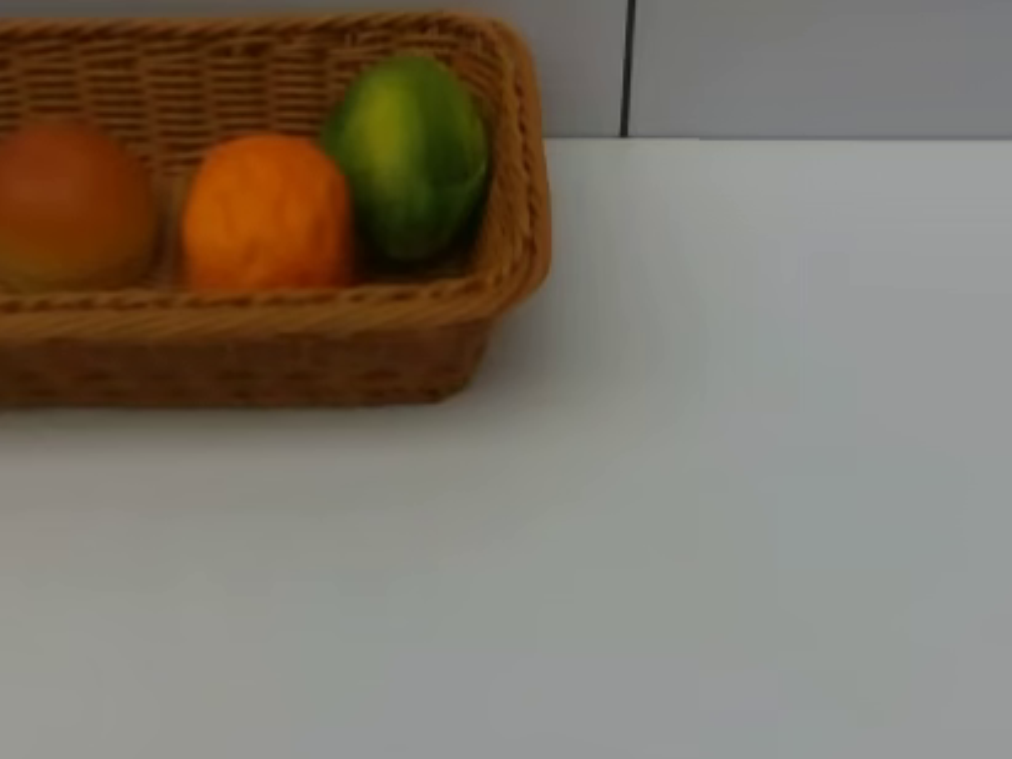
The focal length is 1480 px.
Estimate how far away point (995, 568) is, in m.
0.489
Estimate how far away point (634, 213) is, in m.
0.624
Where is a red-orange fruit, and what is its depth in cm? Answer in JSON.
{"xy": [62, 200], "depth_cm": 53.2}
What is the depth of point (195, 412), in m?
0.542
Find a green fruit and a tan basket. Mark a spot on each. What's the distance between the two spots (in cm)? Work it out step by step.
Green fruit: at (412, 158), depth ≈ 53.8 cm
Tan basket: at (126, 358), depth ≈ 50.3 cm
Gap across the image ≈ 12.1 cm
Depth gap = 53.8 - 50.3 = 3.5 cm
Total distance = √(gap across the image² + depth gap²) = √(12.1² + 3.5²) = 12.6 cm
